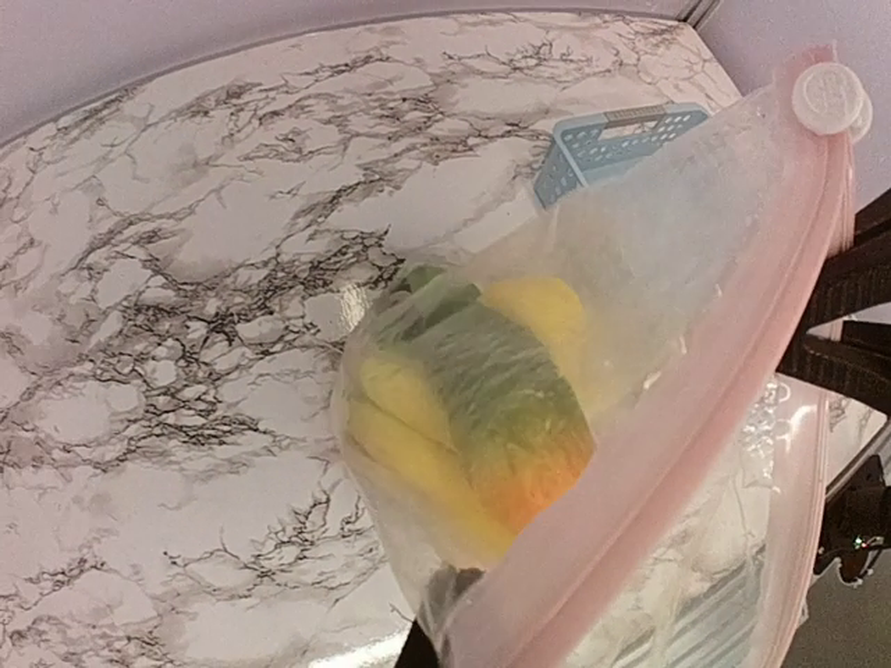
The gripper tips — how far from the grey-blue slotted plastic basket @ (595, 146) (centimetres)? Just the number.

41.7

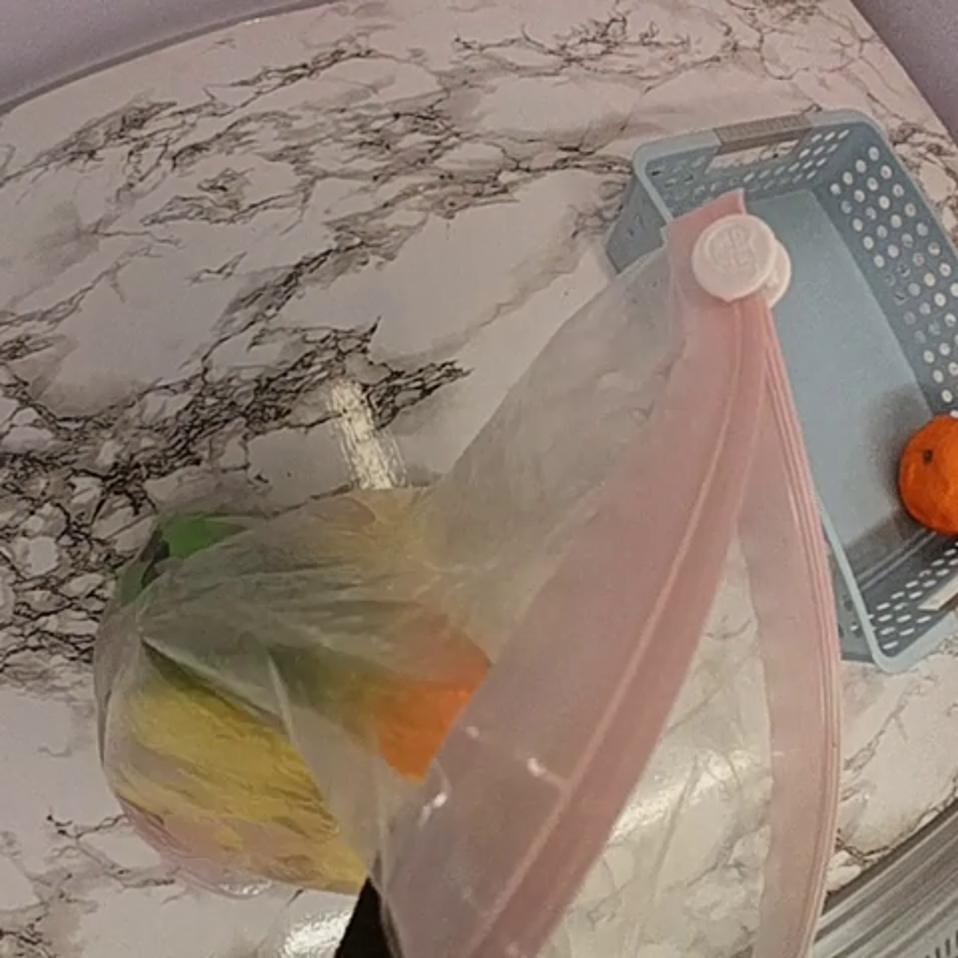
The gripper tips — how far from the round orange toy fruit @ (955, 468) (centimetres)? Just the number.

38.4

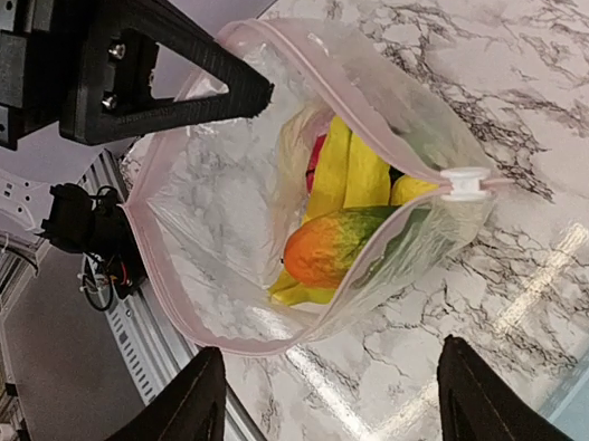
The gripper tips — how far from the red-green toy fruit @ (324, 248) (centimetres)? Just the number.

14.8

